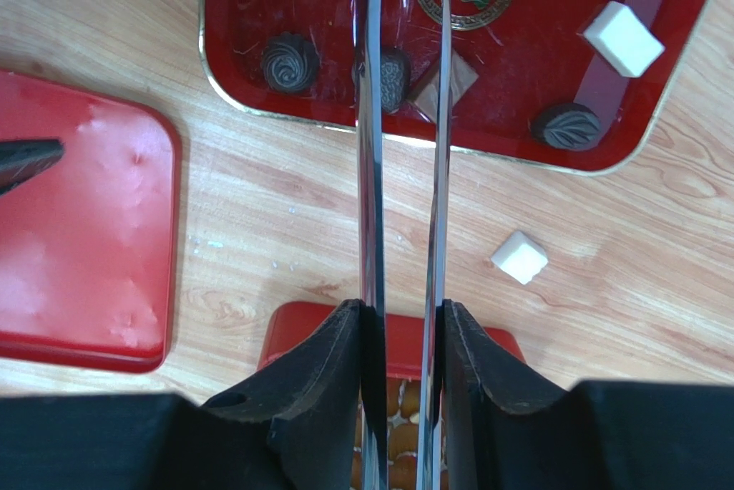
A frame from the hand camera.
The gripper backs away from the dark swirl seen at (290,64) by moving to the right.
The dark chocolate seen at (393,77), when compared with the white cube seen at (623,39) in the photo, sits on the left.
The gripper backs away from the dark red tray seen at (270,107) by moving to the right.
